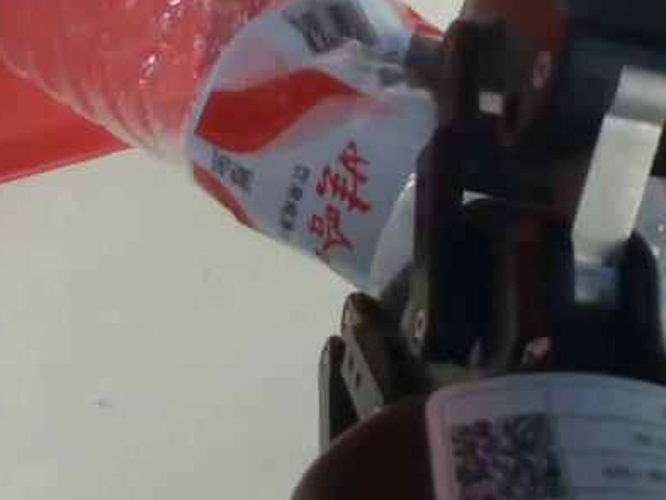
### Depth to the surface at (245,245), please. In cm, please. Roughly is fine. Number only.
54

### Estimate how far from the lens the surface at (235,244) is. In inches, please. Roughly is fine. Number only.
21

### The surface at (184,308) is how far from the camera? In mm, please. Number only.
535

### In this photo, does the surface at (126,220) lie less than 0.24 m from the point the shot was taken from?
Nope.

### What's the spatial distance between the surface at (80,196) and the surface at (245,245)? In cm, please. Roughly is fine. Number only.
12

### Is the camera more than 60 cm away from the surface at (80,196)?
Nope.

